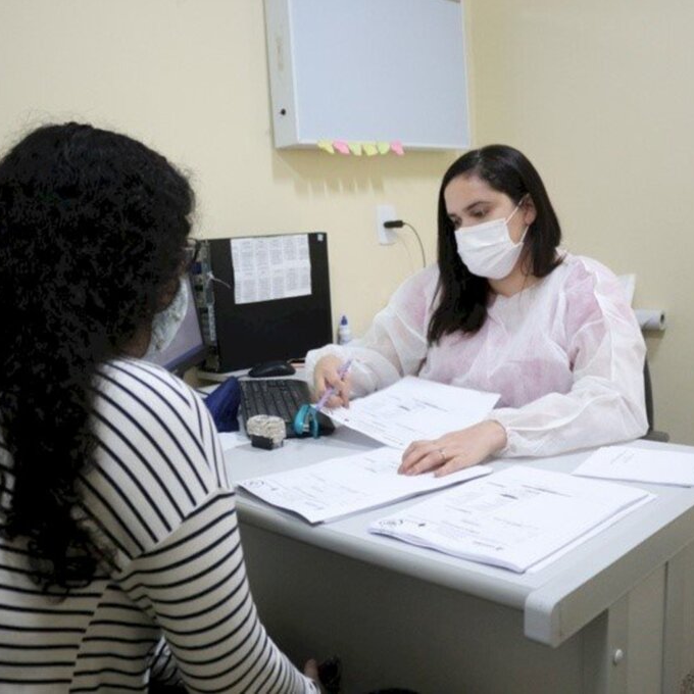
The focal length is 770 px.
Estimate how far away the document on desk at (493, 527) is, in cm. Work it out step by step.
Edges: (370, 532), (648, 493)
Actual size parallel to the image plane ≈ 34.8 cm
Apparent size = √((648 - 370)² + (532 - 493)²) = 281 px
Depth = focal length × actual size / apparent size = 770 × 34.8 / 281 = 95.4 cm
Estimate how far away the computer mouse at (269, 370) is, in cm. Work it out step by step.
Edges: (248, 372), (295, 369)
Actual size parallel to the image plane ≈ 11.9 cm
Apparent size = √((295 - 248)² + (372 - 369)²) = 47 px
Depth = focal length × actual size / apparent size = 770 × 11.9 / 47 = 195.0 cm
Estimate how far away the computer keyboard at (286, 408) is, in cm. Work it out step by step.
Edges: (239, 421), (331, 421)
Actual size parallel to the image plane ≈ 18.8 cm
Apparent size = 331 - 239 = 92 px
Depth = focal length × actual size / apparent size = 770 × 18.8 / 92 = 157.3 cm
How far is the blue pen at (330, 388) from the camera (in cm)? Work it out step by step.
Edges: (351, 360), (317, 410)
Actual size parallel to the image plane ≈ 12.4 cm
Apparent size = √((351 - 317)² + (410 - 360)²) = 60 px
Depth = focal length × actual size / apparent size = 770 × 12.4 / 60 = 159.1 cm
